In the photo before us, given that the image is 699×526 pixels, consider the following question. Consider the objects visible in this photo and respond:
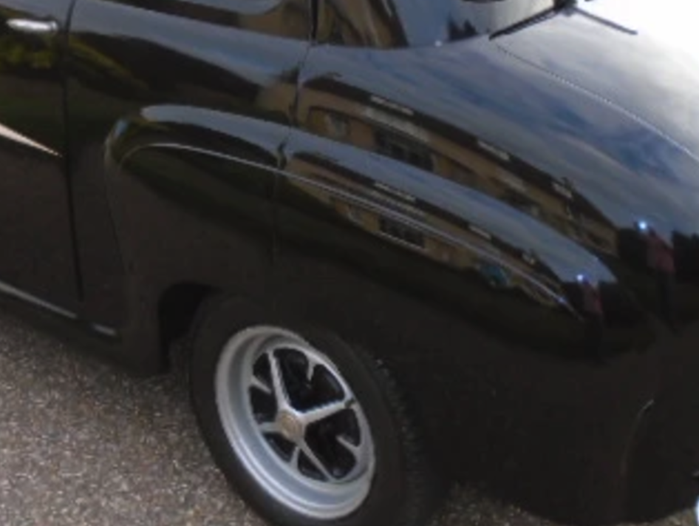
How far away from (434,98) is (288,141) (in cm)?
34

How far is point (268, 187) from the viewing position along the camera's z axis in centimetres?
242

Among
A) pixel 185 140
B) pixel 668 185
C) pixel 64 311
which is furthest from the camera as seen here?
pixel 64 311

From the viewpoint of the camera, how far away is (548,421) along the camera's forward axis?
88.3 inches

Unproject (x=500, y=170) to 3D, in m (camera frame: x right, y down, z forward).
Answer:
(0.29, -0.18, 2.18)

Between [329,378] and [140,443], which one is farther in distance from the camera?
[140,443]

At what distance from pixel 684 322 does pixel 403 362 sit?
57 cm

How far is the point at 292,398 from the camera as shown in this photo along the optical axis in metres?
2.79

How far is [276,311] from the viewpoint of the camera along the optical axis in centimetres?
253

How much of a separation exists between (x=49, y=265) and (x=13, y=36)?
626 mm

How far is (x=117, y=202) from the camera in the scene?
9.02 ft

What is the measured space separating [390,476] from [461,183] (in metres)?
0.72

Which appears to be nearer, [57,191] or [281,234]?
[281,234]

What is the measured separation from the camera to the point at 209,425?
2900 mm

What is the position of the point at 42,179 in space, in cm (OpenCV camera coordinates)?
(-81, -22, 294)

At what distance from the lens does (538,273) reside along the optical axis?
2122 millimetres

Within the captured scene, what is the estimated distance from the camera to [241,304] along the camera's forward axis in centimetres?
263

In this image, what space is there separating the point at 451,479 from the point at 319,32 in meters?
1.02

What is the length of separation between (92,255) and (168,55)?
62 cm

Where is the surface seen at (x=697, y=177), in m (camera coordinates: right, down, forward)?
(0.66, -0.16, 2.17)

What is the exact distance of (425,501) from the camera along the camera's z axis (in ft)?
8.45

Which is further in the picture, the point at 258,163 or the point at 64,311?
the point at 64,311

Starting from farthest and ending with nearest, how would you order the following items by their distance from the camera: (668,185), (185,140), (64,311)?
(64,311) → (185,140) → (668,185)
